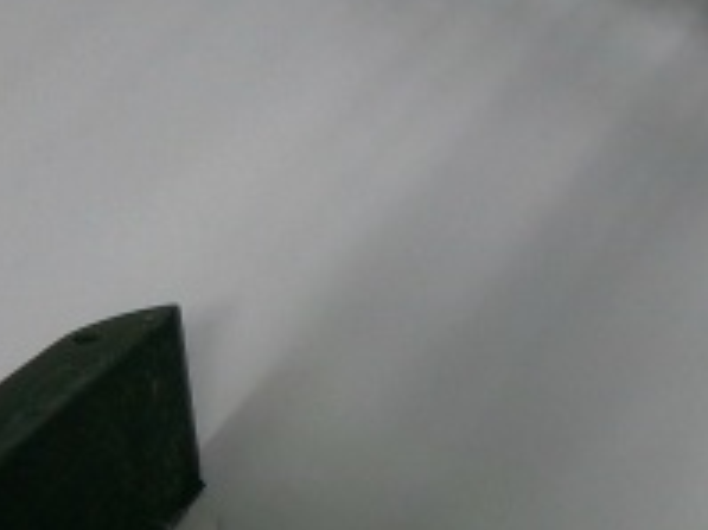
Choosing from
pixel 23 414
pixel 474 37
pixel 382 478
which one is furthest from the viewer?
pixel 474 37

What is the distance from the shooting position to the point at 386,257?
14.1 centimetres

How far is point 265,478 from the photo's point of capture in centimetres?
12.6

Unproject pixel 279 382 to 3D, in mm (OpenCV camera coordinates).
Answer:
(-12, 20, 133)

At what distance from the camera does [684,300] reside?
128 mm

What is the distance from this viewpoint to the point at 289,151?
15.5 centimetres

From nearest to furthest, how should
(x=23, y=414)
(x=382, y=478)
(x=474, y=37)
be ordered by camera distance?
(x=23, y=414)
(x=382, y=478)
(x=474, y=37)

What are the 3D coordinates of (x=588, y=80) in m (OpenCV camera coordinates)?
(0.048, -0.038, 0.153)

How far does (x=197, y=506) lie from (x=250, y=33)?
3.90 inches

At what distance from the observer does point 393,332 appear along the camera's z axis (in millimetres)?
134

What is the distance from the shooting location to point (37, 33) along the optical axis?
17.8 centimetres

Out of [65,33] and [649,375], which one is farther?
[65,33]

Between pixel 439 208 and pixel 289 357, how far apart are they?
0.126 ft

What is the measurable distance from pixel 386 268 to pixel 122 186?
0.053m

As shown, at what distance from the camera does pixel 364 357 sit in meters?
0.133

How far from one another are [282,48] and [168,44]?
0.078 feet

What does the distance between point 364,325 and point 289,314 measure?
1.3 cm

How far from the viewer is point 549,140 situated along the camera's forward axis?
14.8cm

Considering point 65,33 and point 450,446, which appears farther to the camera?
point 65,33

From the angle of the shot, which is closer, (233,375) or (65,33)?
(233,375)

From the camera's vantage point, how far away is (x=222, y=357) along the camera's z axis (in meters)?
0.137

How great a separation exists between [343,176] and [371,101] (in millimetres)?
18

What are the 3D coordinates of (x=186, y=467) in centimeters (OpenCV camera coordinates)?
(-2.0, 2.5, 10.0)
